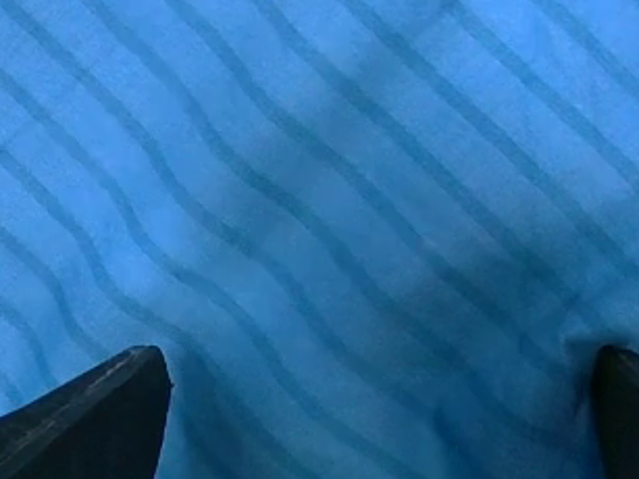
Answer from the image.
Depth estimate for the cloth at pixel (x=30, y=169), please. 6.1 inches
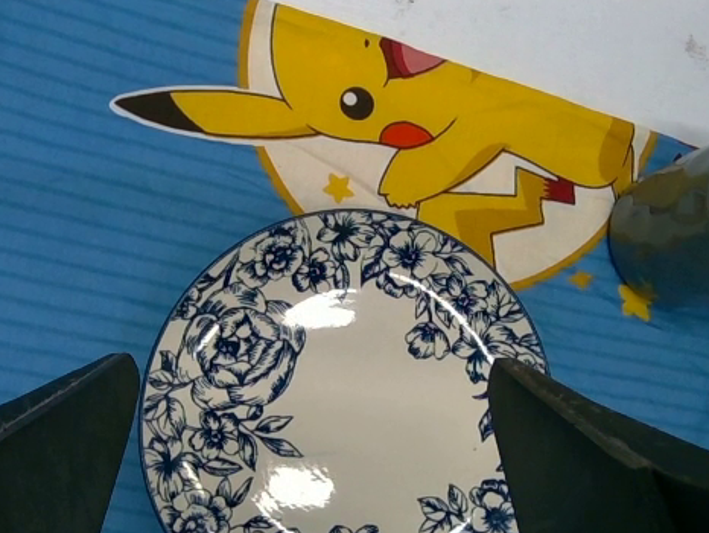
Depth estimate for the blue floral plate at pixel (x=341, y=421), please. 12.2 inches
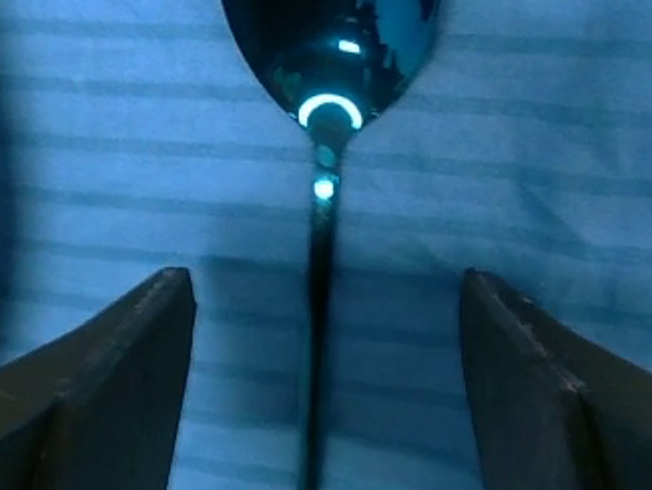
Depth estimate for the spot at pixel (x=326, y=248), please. 6.0 inches
